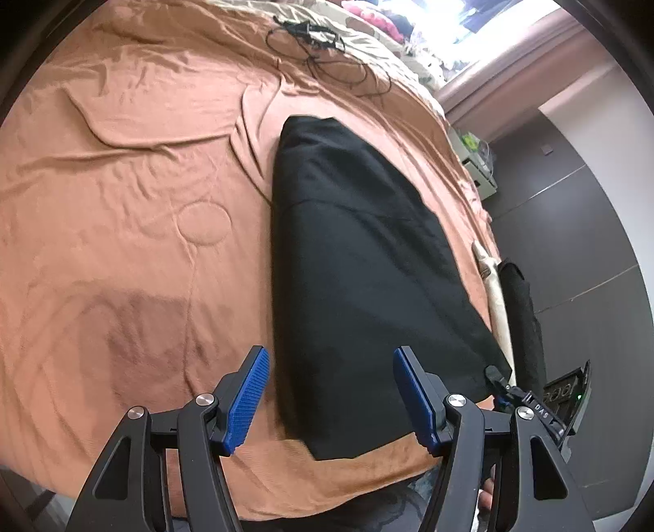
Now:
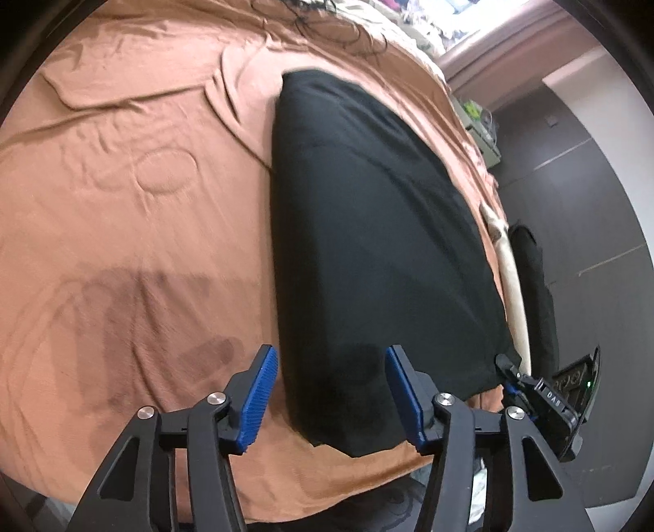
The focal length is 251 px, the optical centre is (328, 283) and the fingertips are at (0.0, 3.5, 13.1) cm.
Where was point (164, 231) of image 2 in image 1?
[208, 280]
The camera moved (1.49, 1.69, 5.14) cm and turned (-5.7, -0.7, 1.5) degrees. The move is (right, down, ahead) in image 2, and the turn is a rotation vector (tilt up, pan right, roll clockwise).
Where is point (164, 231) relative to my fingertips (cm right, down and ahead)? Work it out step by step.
Match in image 1: (208, 280)
Lens distortion: too large to triangulate
Depth by eye ≈ 14.7 cm
Right of the camera ≈ -11.7 cm
Down from the camera ≈ -3.7 cm
From the fingertips = (right, down, depth) - fingertips = (-11.7, -3.7, 14.7) - (0.0, 3.5, 13.1) = (-11.7, -7.2, 1.6) cm
Is that point where the fingertips would close? no
